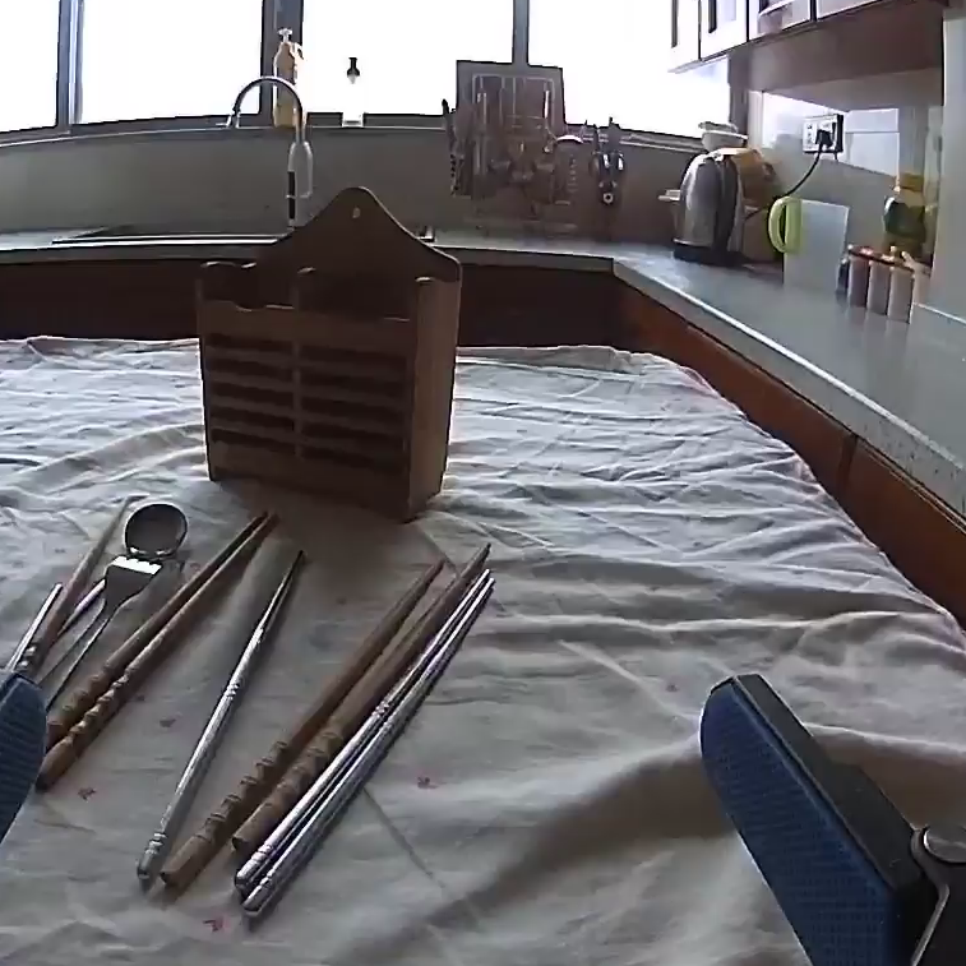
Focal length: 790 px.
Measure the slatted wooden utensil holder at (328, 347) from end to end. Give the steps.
Real size ≈ 18.7 cm
Edges: (312, 490), (337, 197)
Size in pixels = √((337 − 312)² + (490 − 197)²) = 294 px
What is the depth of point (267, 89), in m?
1.902
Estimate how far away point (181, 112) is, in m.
2.104
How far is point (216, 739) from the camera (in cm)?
26.9
